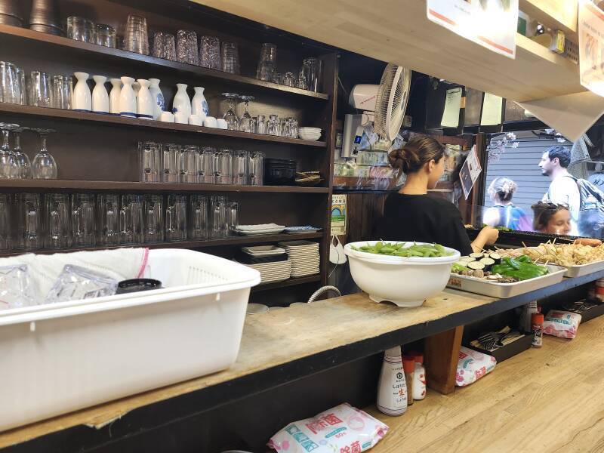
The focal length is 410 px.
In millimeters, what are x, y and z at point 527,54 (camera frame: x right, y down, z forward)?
(741, -564, 1361)

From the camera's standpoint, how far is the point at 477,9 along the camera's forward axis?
1014 mm

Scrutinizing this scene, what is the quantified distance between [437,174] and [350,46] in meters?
1.63

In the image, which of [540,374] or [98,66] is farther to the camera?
[98,66]

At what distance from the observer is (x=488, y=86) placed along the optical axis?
5.80 ft

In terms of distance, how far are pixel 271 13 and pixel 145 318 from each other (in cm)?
84

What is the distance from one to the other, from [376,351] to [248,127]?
2036mm

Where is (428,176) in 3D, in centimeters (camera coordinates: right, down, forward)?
(83, -33, 271)

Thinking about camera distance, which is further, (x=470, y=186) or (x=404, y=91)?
(x=470, y=186)

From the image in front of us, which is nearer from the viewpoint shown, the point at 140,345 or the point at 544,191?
the point at 140,345

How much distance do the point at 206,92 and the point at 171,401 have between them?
2.43m

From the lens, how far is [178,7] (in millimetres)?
2426

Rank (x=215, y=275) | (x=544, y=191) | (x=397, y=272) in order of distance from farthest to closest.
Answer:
(x=544, y=191) > (x=397, y=272) > (x=215, y=275)

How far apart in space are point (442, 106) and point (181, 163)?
2.34 meters

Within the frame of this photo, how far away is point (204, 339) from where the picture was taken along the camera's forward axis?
72cm

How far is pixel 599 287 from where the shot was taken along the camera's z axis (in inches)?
101

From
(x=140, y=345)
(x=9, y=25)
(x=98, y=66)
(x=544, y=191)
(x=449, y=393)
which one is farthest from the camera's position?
(x=544, y=191)

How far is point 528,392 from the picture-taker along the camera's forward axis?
1.48 m

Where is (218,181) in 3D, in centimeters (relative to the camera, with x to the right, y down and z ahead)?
(-53, -29, 265)

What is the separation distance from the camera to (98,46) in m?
2.08

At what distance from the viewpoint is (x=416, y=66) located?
4.91ft

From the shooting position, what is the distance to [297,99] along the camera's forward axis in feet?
10.5

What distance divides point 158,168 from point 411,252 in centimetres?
173
